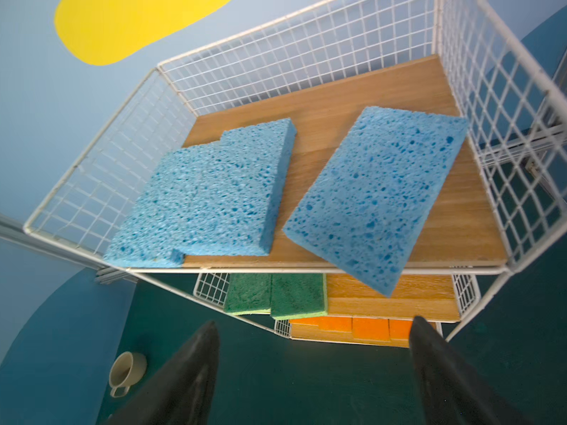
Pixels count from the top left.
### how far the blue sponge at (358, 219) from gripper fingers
2.8 in

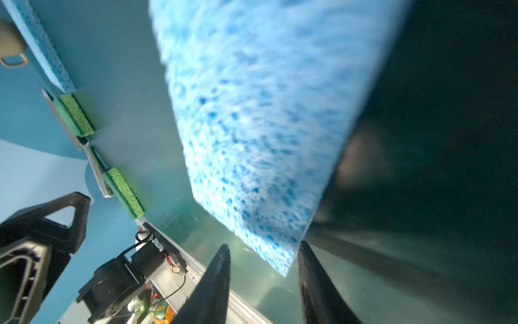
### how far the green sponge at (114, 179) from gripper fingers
17.0 in

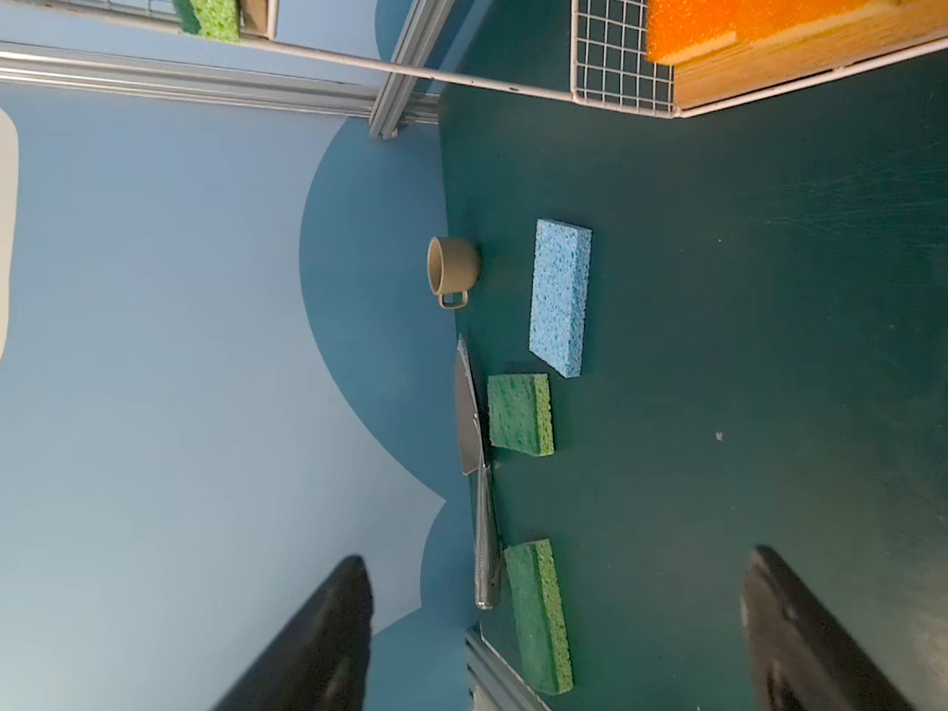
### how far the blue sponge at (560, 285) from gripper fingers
15.1 in

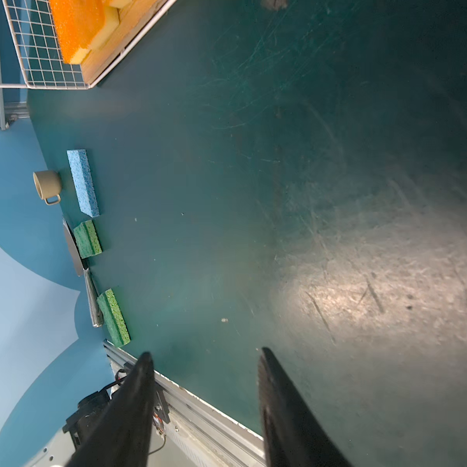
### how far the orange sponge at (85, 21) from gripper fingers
12.7 in

